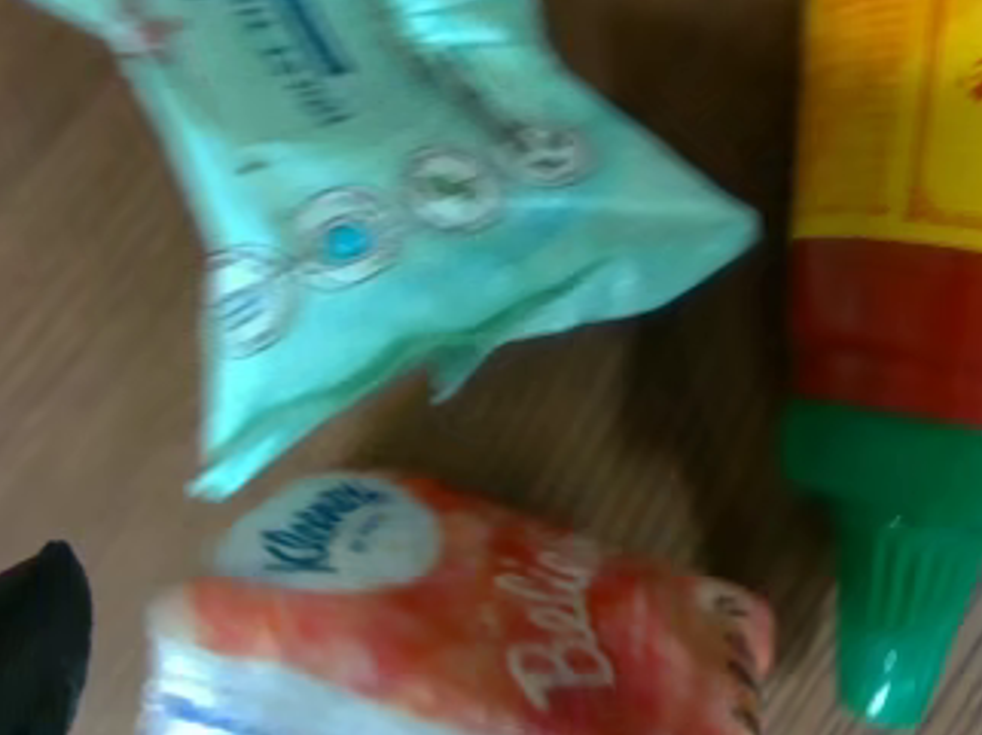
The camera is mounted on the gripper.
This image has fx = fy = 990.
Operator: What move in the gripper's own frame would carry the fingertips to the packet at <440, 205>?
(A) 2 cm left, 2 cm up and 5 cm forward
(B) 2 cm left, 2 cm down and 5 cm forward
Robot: A
